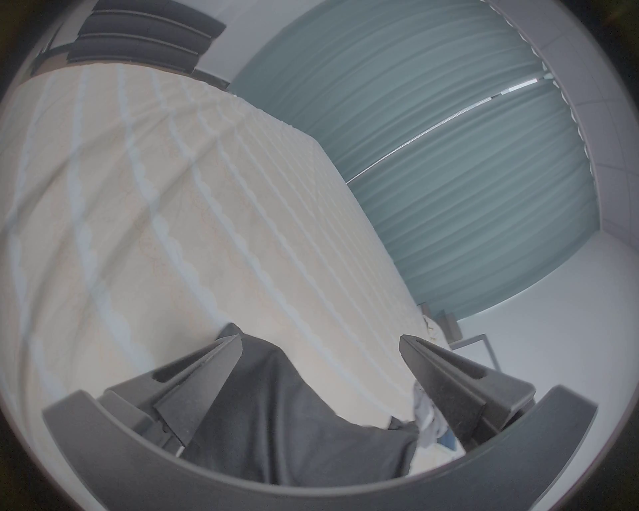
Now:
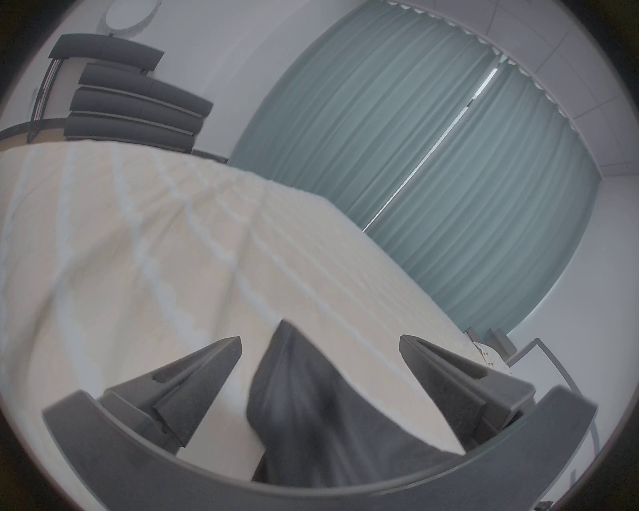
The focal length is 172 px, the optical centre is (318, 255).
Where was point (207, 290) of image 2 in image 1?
[170, 170]
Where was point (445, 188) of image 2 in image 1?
[438, 166]
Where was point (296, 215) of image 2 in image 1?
[270, 143]
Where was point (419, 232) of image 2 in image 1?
[400, 199]
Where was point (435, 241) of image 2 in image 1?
[412, 212]
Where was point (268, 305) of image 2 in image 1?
[211, 192]
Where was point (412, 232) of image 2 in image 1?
[393, 197]
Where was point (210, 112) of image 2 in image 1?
[220, 34]
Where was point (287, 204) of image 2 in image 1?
[266, 132]
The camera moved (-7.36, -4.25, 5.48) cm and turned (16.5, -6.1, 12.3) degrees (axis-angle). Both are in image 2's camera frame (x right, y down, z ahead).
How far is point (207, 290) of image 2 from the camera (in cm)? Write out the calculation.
In image 1: (170, 170)
Lens distortion: too large to triangulate
Depth: about 12.6 cm
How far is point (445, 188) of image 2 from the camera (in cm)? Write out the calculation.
In image 1: (438, 166)
Lens distortion: too large to triangulate
Depth: about 104.1 cm
